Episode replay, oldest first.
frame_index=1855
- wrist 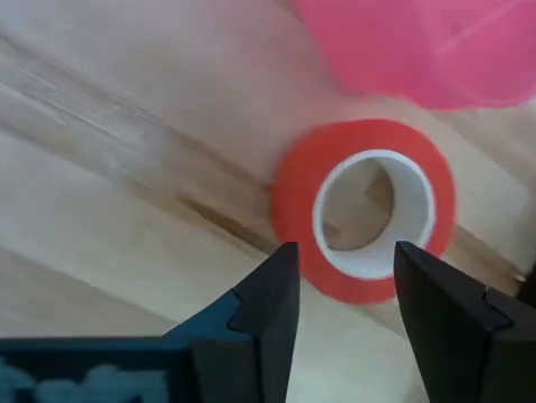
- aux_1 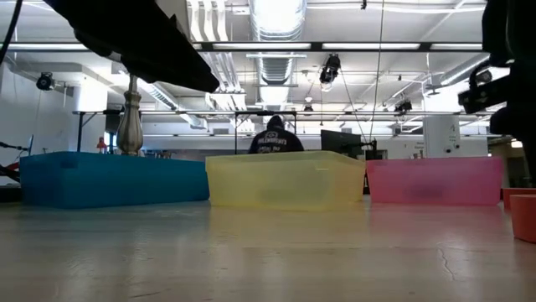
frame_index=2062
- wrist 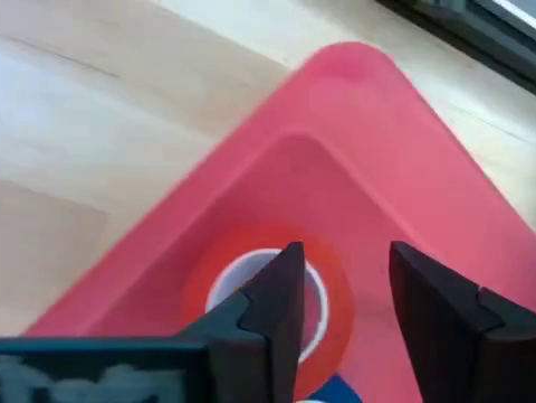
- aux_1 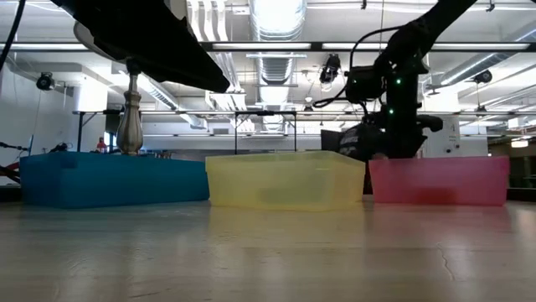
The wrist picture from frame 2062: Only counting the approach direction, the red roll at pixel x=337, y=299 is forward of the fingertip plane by 0.5 in.
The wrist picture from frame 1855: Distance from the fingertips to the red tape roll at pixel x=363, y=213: 1.5 in.
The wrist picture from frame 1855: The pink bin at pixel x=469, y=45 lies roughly 3.9 in from the fingertips.
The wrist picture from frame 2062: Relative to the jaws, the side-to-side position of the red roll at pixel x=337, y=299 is 0.2 in left.
